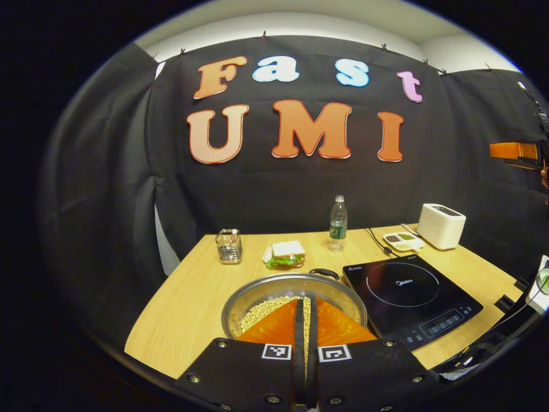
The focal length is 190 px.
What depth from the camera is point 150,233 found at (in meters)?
0.76

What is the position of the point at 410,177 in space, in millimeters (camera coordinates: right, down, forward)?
(708, -181, 760)

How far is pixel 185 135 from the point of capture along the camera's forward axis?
0.79m

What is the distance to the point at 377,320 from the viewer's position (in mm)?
241

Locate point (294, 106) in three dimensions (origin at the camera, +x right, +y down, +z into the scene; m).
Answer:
(0.071, -0.503, 0.703)

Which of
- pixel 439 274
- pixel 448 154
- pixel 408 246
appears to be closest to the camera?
pixel 439 274

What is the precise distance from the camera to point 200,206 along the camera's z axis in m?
0.90

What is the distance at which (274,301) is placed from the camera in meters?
0.37

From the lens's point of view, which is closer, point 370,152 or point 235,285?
point 235,285

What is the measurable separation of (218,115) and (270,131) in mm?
275

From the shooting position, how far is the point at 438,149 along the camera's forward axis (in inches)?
26.61

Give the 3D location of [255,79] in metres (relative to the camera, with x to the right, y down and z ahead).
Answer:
(-0.123, -0.675, 0.672)

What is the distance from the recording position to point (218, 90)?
0.70 meters

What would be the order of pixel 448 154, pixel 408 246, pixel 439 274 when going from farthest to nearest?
pixel 448 154 > pixel 408 246 > pixel 439 274

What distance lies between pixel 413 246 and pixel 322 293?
0.44 metres

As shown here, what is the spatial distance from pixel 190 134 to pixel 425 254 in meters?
1.18

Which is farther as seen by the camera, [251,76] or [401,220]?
[401,220]

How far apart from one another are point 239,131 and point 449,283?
992 mm

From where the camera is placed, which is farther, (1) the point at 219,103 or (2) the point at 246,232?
(2) the point at 246,232

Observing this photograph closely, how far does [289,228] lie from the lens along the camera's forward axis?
0.91 metres

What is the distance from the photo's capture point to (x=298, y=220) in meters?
0.90

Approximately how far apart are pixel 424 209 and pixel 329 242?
1.507ft

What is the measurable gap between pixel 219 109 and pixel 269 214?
0.63m
